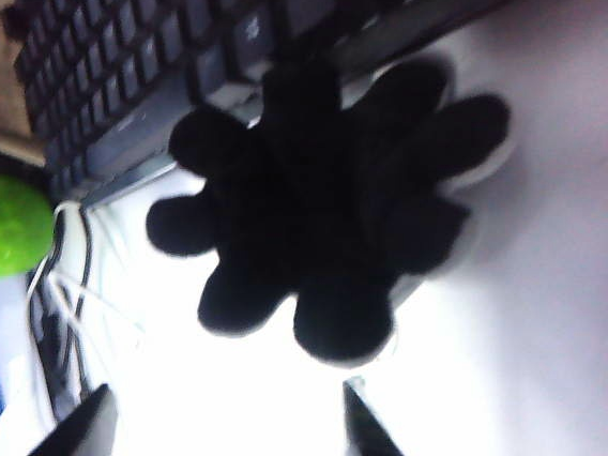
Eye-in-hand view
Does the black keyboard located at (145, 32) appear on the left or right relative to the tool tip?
Left for the black keyboard located at (145, 32).
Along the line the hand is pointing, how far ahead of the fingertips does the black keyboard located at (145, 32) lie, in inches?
Roughly 4.9 in ahead of the tips.
